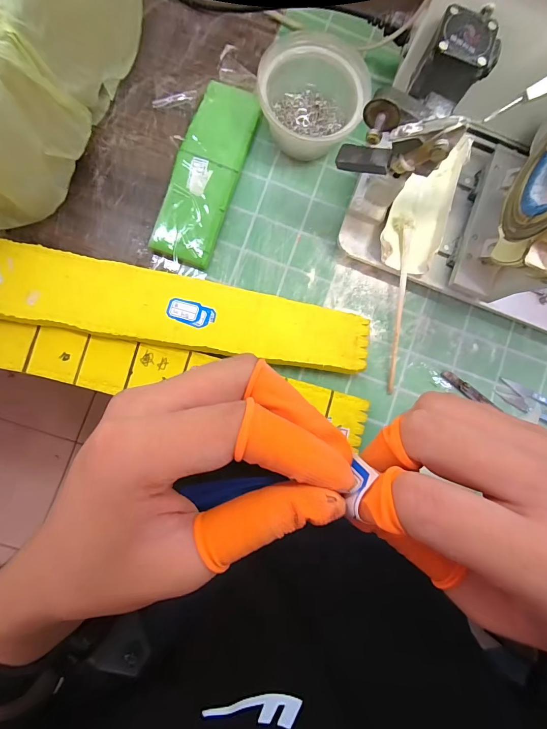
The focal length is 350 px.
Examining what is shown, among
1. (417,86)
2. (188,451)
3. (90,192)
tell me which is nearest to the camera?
(188,451)

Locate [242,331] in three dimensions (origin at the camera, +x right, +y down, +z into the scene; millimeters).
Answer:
(-28, -30, 313)

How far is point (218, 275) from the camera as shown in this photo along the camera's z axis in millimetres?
336

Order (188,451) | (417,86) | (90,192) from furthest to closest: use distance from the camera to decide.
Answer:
(90,192) > (417,86) > (188,451)

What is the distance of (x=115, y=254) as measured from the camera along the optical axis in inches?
12.95

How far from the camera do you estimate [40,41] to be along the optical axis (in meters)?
0.256

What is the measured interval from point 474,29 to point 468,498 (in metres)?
0.336

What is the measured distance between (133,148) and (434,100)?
0.271m

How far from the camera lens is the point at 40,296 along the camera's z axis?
29.7 cm

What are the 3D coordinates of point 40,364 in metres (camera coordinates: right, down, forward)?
(-0.204, 0.000, 0.303)

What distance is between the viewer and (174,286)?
0.317 m

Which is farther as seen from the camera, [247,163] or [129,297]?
[247,163]

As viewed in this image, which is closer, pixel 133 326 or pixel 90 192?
pixel 133 326

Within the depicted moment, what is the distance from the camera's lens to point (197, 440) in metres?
0.116

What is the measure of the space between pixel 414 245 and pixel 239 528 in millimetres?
299

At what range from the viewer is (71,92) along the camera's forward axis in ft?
0.943

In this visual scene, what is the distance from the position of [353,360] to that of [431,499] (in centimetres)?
21.5

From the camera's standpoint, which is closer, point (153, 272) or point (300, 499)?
point (300, 499)

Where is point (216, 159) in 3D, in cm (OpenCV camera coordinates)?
(-5.4, -19.6, 33.2)

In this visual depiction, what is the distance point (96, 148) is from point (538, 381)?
0.497 meters

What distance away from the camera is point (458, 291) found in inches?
12.67

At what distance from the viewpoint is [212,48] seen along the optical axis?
0.360 m

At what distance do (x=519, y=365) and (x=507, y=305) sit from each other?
0.064 m
